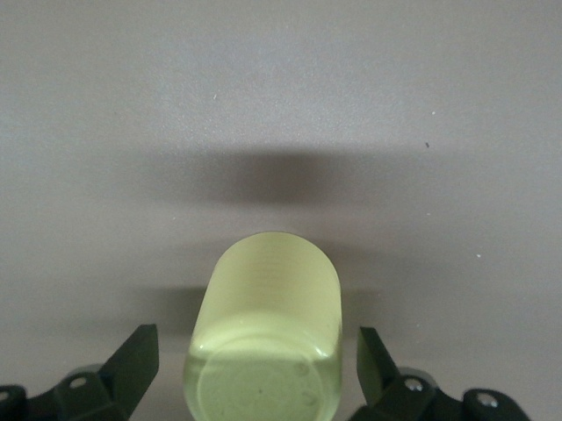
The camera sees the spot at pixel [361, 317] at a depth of 199mm.
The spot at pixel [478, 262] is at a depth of 191mm.
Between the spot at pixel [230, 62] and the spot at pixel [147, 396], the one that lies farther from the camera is the spot at pixel [147, 396].
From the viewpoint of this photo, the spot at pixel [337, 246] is 192mm away.
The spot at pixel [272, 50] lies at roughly 176mm from the camera.
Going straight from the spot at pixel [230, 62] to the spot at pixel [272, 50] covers 23mm.
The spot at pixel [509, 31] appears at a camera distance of 171mm.
